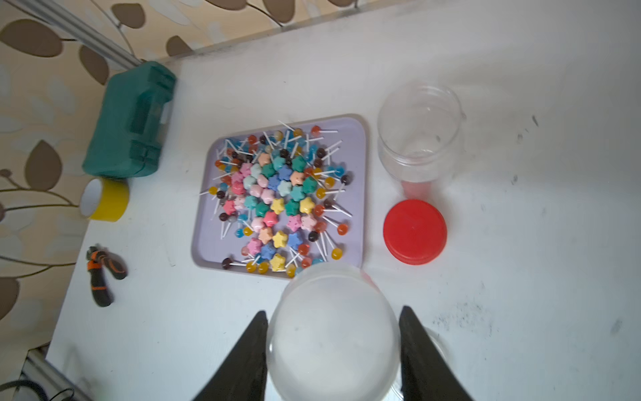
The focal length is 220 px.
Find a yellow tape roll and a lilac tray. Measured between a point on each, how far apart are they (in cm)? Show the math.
Yellow tape roll: at (105, 195), depth ≈ 47.9 cm
Lilac tray: at (210, 249), depth ≈ 38.9 cm
Gap across the image ≈ 28.5 cm
Depth gap = 47.9 − 38.9 = 9.0 cm
Total distance = √(gap across the image² + depth gap²) = √(28.5² + 9.0²) = 29.9 cm
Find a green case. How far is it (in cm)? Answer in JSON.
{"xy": [123, 152], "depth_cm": 46.8}
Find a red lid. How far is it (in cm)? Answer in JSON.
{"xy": [415, 230], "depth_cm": 24.9}
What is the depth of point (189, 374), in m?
0.35
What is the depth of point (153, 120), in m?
0.50
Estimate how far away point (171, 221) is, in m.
0.45
